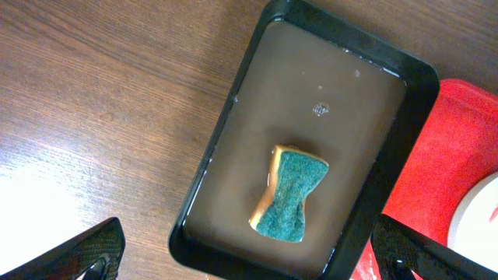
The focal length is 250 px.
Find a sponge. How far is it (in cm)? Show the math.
Pixel: (298, 167)
Edges: (274, 238), (303, 152)
Apparent size = √((303 − 274)² + (238 − 152)²) = 91 px
Real size ≈ 9.2 cm
Distance from the camera = focal length × real size / apparent size = 250 × 9.2 / 91 = 25.3 cm
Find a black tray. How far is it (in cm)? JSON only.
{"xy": [199, 257], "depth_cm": 26.4}
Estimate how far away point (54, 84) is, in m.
0.250
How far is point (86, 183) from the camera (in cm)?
26.3
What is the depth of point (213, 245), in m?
0.279
